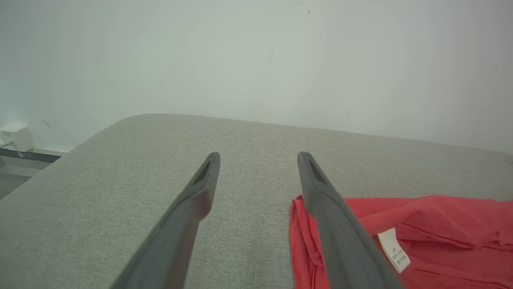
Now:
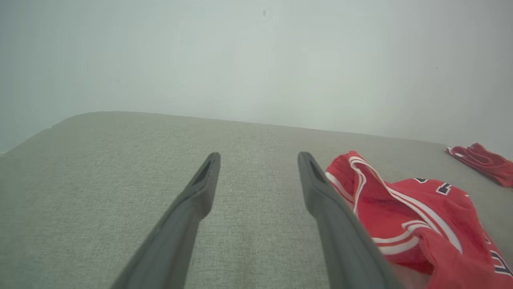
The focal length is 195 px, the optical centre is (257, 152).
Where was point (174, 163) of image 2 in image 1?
[225, 167]
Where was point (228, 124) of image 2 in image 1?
[272, 127]
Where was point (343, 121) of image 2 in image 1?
[390, 124]
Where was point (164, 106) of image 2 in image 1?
[205, 108]
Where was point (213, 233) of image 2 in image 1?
[272, 244]
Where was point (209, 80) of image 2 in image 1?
[250, 83]
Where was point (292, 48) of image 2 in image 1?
[337, 47]
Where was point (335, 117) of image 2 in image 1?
[381, 120]
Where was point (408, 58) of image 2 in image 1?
[469, 55]
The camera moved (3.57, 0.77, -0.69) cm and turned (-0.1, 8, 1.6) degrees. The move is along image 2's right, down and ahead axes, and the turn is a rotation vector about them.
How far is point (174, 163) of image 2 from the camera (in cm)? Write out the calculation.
Same point in image 1: (225, 167)
Lens distortion: small
Without the rotation = (225, 167) rotated by (0.1, -8, -1.6) degrees = (197, 168)
Disparity in x = 197 − 174 = 23 px
Pixels from centre = 197 − 257 = -60 px
Depth = (focal length × move right − pixels from centre × move ahead) ÷ disparity = (195 × 3.57 − (-60) × (-0.69)) ÷ 23 = (696.15 − 41.4) ÷ 23 = 654.75 ÷ 23 = 28.5 cm
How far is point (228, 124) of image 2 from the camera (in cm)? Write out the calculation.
Same point in image 1: (272, 127)
Lens distortion: small
Without the rotation = (272, 127) rotated by (0.1, -8, -1.6) degrees = (244, 127)
Disparity in x = 244 − 228 = 16 px
Pixels from centre = 244 − 257 = -13 px
Depth = (focal length × move right − pixels from centre × move ahead) ÷ disparity = (195 × 3.57 − (-13) × (-0.69)) ÷ 16 = (696.15 − 8.97) ÷ 16 = 687.18 ÷ 16 = 42.9 cm
